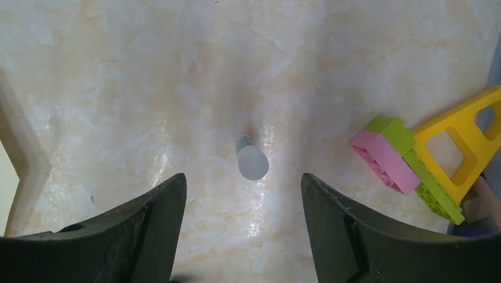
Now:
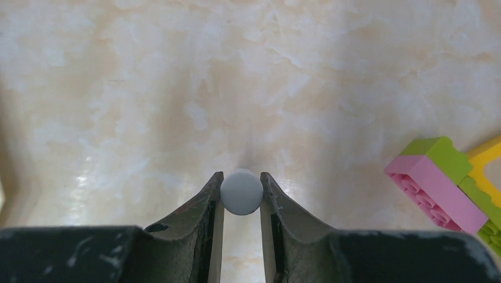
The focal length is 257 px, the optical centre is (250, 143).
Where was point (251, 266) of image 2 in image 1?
[238, 219]
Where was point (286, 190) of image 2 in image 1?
[268, 159]
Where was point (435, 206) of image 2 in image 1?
[384, 172]
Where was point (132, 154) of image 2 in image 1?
[131, 130]
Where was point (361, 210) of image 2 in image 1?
[328, 174]
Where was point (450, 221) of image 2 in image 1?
[394, 183]
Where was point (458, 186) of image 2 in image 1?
[402, 158]
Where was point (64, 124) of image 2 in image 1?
[62, 103]
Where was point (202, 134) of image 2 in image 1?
[194, 111]
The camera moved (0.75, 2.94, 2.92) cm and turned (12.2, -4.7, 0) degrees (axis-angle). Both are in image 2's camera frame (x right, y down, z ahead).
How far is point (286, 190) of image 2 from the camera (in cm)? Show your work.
Match in image 1: (268, 159)
Lens distortion: small
Without the rotation = (268, 159) rotated by (-12.2, 4.7, 0) degrees = (291, 216)
Disparity in y = 216 - 190 = 26 px
Pixels from centre = 216 - 143 = 73 px
Depth = (focal length * move down - pixels from centre * move ahead) / disparity = (257 * 2.94 - 73 * 2.92) / 26 = (755.58 - 213.16) / 26 = 542.42 / 26 = 20.9 cm
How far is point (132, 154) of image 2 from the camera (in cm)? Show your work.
Match in image 1: (131, 130)
Lens distortion: small
Without the rotation = (131, 130) rotated by (-12.2, 4.7, 0) degrees = (155, 185)
Disparity in y = 185 - 154 = 31 px
Pixels from centre = 185 - 143 = 42 px
Depth = (focal length * move down - pixels from centre * move ahead) / disparity = (257 * 2.94 - 42 * 2.92) / 31 = (755.58 - 122.64) / 31 = 632.94 / 31 = 20.4 cm
